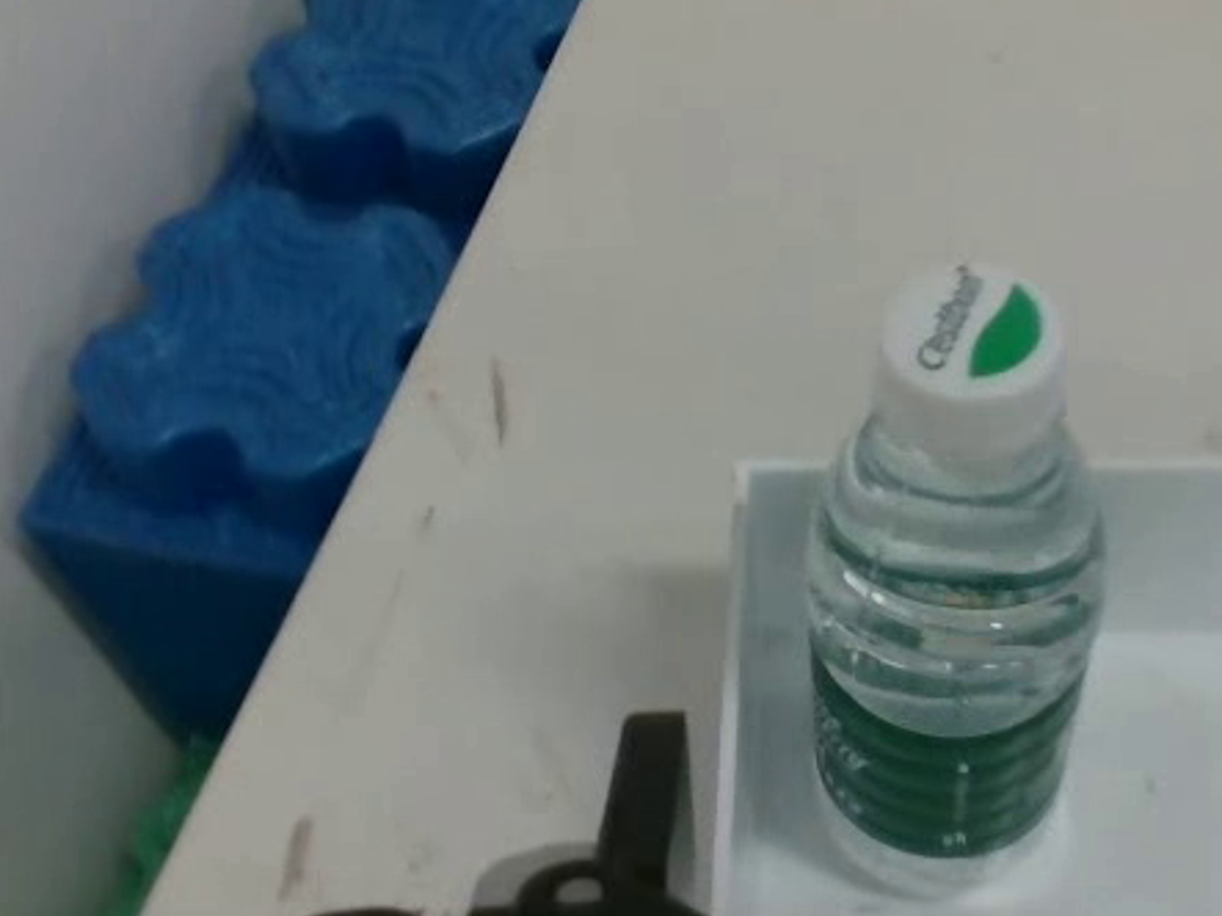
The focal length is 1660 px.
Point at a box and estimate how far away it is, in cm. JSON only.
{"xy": [1212, 798], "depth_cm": 42.6}
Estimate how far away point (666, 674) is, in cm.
45.6
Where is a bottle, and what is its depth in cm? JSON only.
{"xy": [958, 591], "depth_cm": 30.2}
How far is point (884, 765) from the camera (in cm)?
35.0
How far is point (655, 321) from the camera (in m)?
0.527
